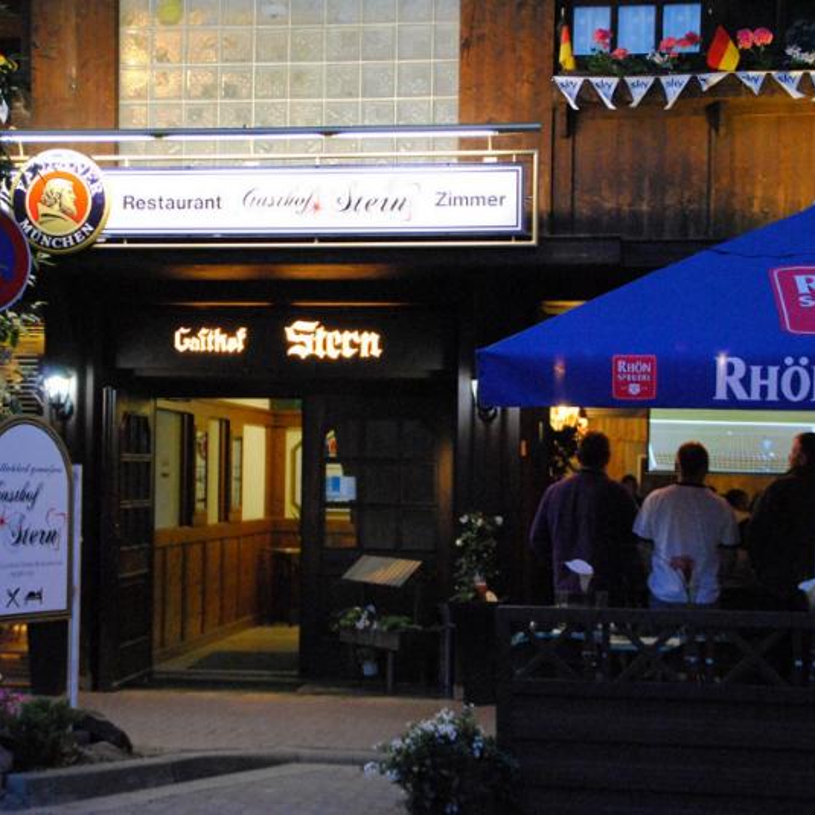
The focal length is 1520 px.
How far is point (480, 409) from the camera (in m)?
11.680
